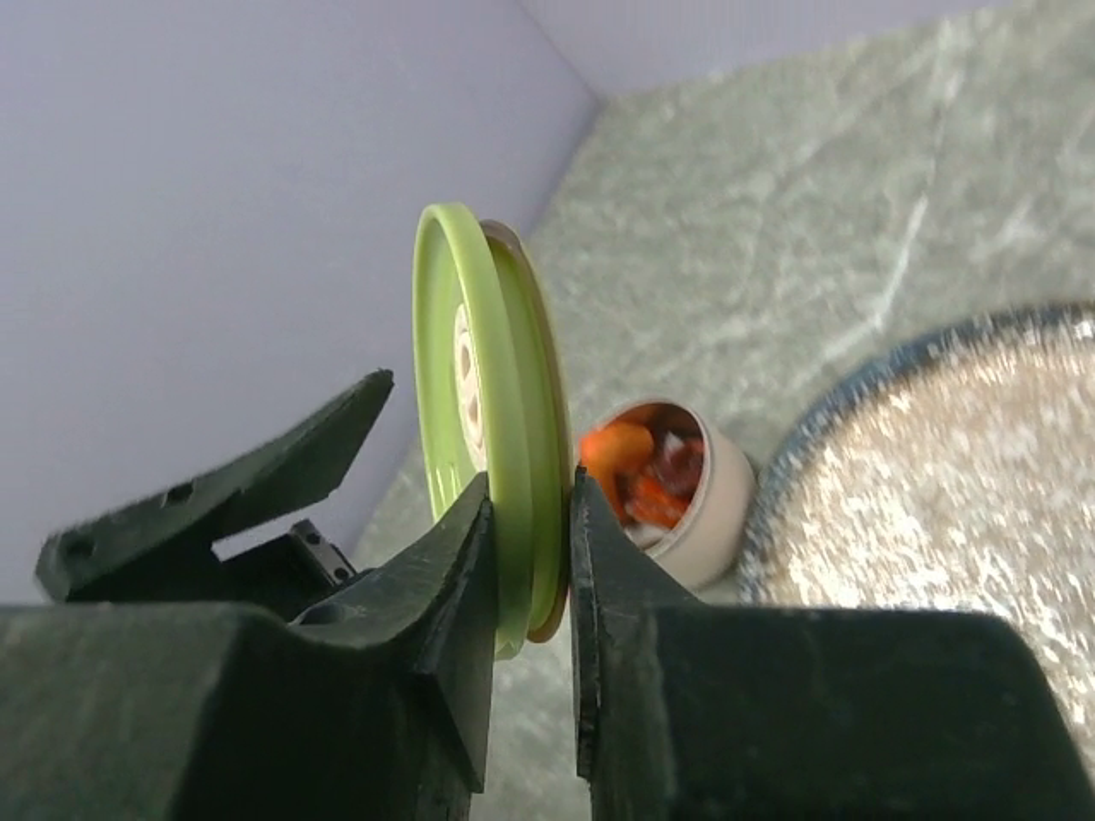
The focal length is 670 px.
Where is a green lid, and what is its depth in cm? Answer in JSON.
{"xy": [491, 406], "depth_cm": 12.1}
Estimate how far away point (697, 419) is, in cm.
40.9
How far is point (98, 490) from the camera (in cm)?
63.9
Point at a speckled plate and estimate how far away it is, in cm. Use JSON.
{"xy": [933, 486], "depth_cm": 35.0}
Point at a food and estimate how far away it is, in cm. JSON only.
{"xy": [647, 469], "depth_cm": 45.8}
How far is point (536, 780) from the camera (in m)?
0.449
